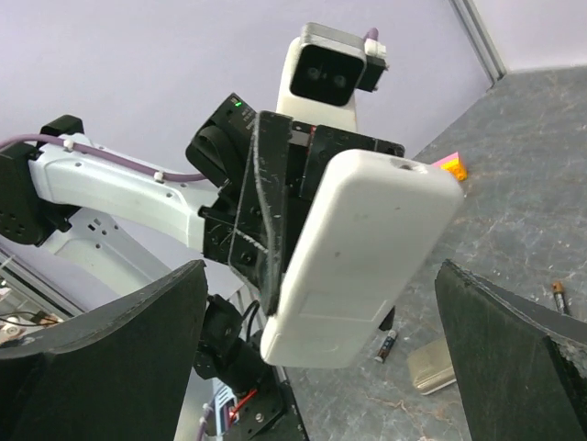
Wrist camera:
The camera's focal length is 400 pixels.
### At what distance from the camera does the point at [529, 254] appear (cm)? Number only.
43.0

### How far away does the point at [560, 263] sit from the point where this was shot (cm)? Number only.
39.5

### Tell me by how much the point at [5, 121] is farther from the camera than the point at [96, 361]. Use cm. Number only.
61.5

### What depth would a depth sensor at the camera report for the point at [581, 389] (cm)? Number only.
6.1

